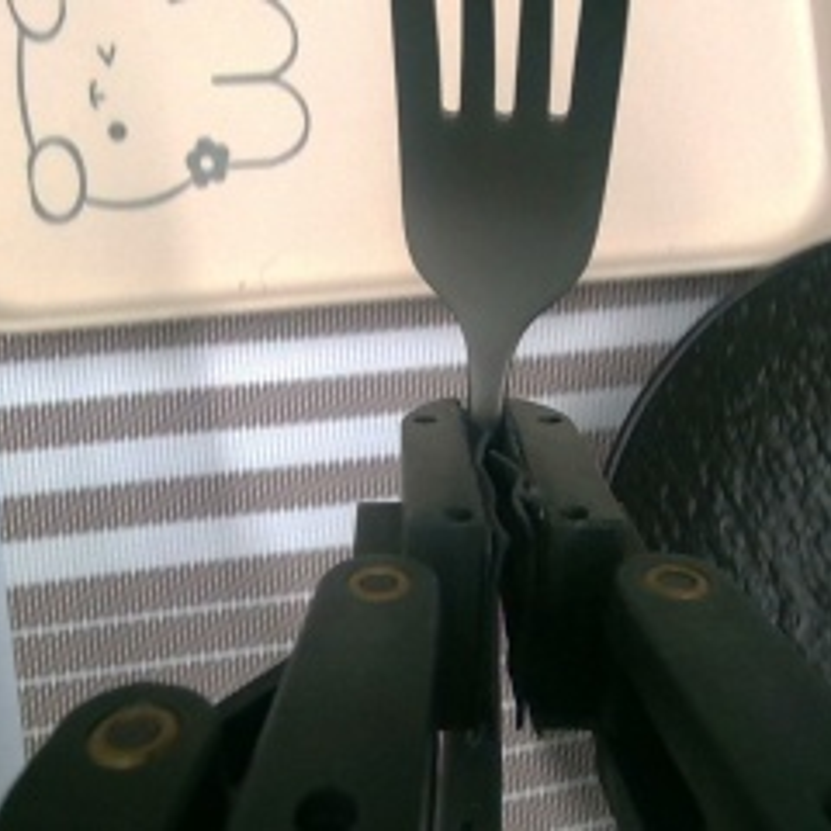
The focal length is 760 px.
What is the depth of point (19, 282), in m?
0.188
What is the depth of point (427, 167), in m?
0.102
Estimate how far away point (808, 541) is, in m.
0.215
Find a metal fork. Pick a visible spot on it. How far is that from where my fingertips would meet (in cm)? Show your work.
Where the fingertips would meet: at (473, 459), depth ≈ 11.2 cm
Metal fork: at (503, 174), depth ≈ 10.1 cm
Forward = object depth − fingertip depth = 10.1 − 11.2 = -1.1 cm
Right of the fingertips ≈ 0.3 cm
Down from the fingertips ≈ -3.9 cm
Total distance = √(forward² + right² + down²) = √((-1.1)² + 0.3² + (-3.9)²) = 4.1 cm
